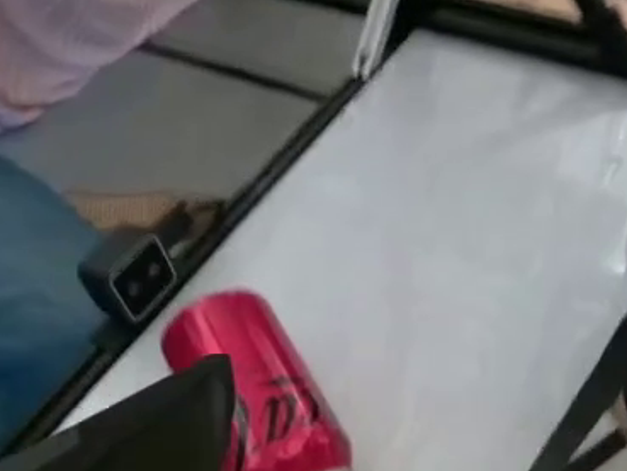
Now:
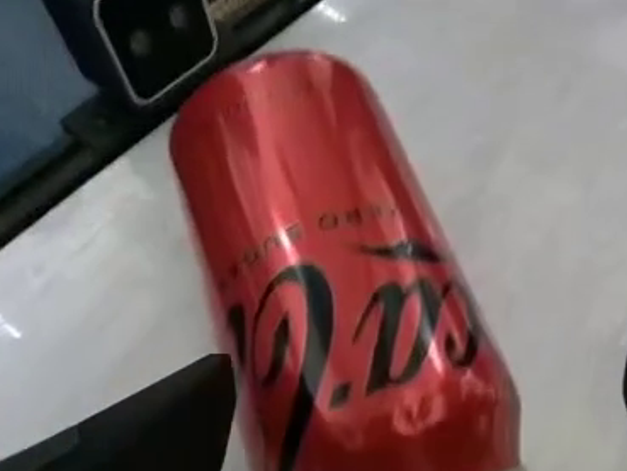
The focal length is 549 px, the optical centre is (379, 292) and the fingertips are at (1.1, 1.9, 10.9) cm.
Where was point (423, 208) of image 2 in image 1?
[292, 356]
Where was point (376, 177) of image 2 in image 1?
[267, 346]
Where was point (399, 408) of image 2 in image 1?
[280, 448]
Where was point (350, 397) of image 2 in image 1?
[260, 446]
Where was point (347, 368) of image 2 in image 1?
[257, 434]
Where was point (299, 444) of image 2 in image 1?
out of view
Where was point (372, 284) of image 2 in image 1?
[265, 398]
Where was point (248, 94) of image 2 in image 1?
[200, 319]
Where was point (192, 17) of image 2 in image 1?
[161, 267]
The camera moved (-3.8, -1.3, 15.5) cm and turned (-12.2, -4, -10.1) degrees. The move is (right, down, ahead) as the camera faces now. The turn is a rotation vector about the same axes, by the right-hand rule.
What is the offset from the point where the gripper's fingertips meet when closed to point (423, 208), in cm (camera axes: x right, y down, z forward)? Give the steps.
Same point in image 1: (292, 356)
Lens distortion: small
With the camera's turn undone = (292, 356) rotated by (12.2, 4, 10.1) degrees = (331, 226)
Disparity in x = 331 - 423 = -92 px
Pixels from centre = 331 - 379 = -48 px
Depth = (focal length · move right - pixels from centre · move ahead) / disparity = (549 · (-3.8) - (-48) · 15.5) / (-92) = (-2086.2 - (-744)) / (-92) = -1342.2 / (-92) = 14.6 cm
Right of the camera = (x - centre x) · depth / focal length = (423 - 379) · 14.6 / 549 = 1.2 cm
Down from the camera = (y - centre y) · depth / focal length = (208 - 292) · 14.6 / 549 = -2.2 cm
Offset = (right, down, depth) - fingertips = (1.2, -2.2, 14.6) - (1.1, 1.9, 10.9) = (0.1, -4.1, 3.7) cm
Between the fingers? no
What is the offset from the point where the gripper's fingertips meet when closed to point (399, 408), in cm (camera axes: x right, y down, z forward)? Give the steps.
Same point in image 1: (280, 448)
Lens distortion: small
With the camera's turn undone = (280, 448) rotated by (12.2, 4, 10.1) degrees = (307, 311)
Disparity in y = 311 - 408 = -97 px
Pixels from centre = 311 - 292 = 19 px
Depth = (focal length · move down - pixels from centre · move ahead) / disparity = (549 · (-1.3) - 19 · 15.5) / (-97) = (-713.7 - 294.5) / (-97) = -1008.2 / (-97) = 10.4 cm
Right of the camera = (x - centre x) · depth / focal length = (399 - 379) · 10.4 / 549 = 0.4 cm
Down from the camera = (y - centre y) · depth / focal length = (408 - 292) · 10.4 / 549 = 2.2 cm
Offset = (right, down, depth) - fingertips = (0.4, 2.2, 10.4) - (1.1, 1.9, 10.9) = (-0.7, 0.3, -0.5) cm
Between the fingers? yes
